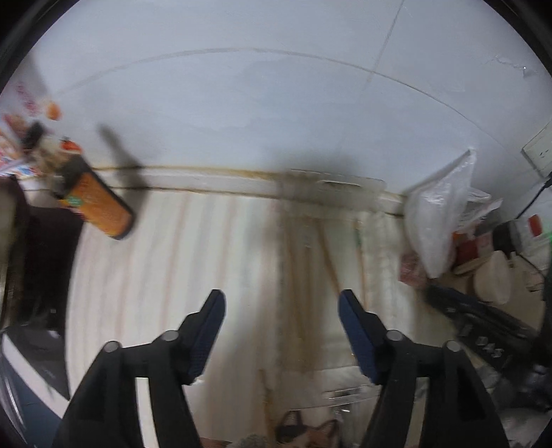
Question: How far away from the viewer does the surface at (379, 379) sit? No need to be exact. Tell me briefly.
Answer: Roughly 6 cm.

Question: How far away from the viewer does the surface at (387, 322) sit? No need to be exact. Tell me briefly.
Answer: Roughly 28 cm.

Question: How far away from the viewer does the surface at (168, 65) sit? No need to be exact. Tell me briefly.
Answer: Roughly 15 cm.

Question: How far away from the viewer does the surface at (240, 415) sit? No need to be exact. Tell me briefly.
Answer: Roughly 21 cm.

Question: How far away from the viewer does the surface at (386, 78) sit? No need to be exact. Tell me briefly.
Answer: Roughly 15 cm.

